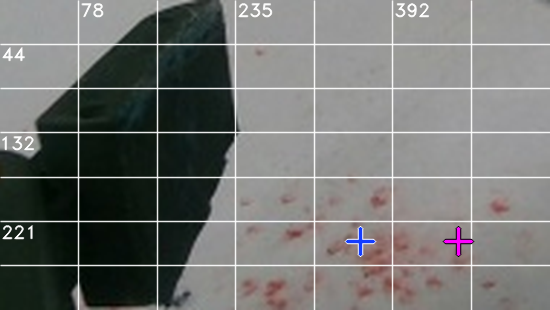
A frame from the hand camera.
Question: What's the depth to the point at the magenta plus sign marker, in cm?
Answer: About 15.6 centimetres

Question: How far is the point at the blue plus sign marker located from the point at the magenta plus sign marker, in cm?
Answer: About 2.6 centimetres

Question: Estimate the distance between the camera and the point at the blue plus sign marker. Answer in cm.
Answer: About 16.6 centimetres

